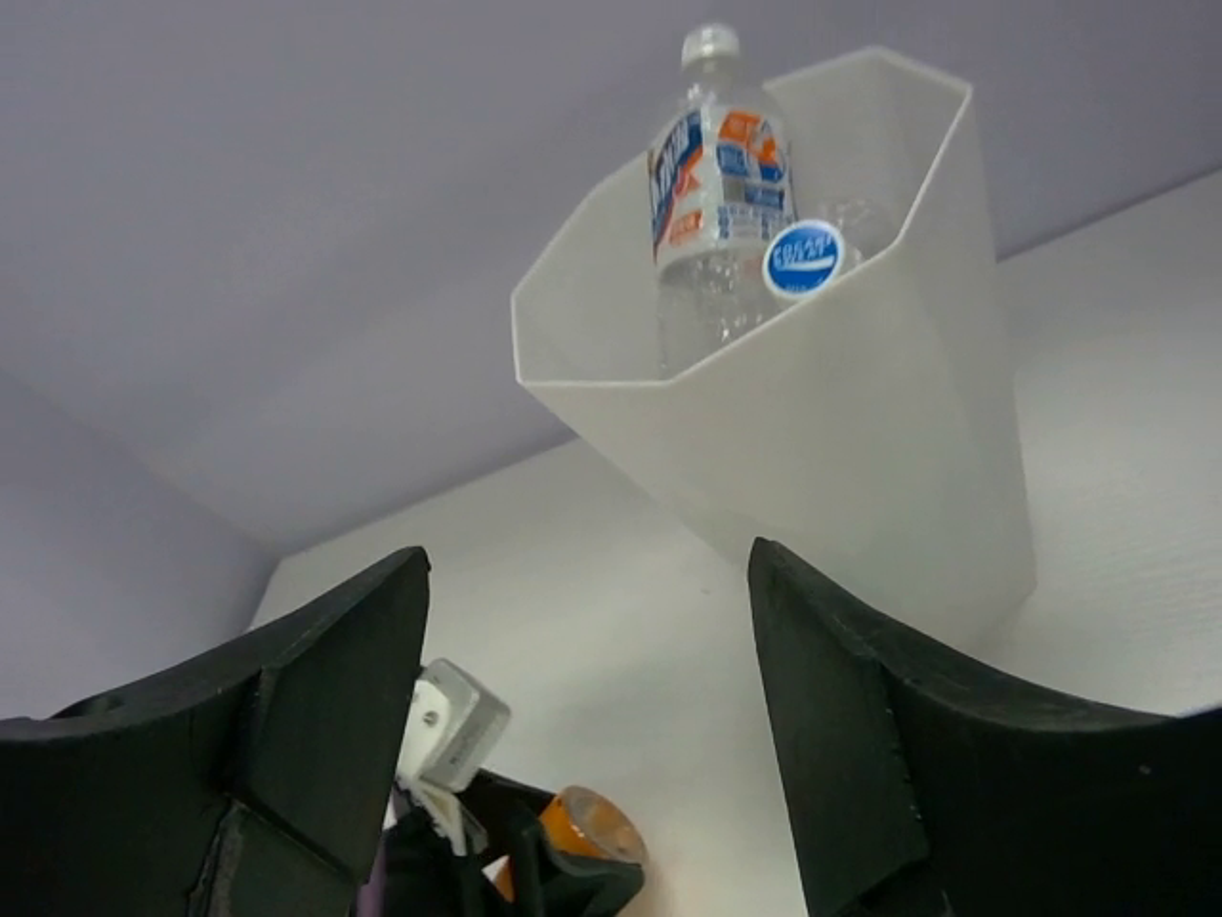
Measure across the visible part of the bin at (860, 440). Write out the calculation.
Real size ≈ 20.4 cm
Edges: (543, 401), (1004, 335)
Size in the image = √((1004 − 543)² + (401 − 335)²) = 466 px
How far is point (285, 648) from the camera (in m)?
0.093
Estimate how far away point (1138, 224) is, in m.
0.564
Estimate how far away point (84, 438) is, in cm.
87.2
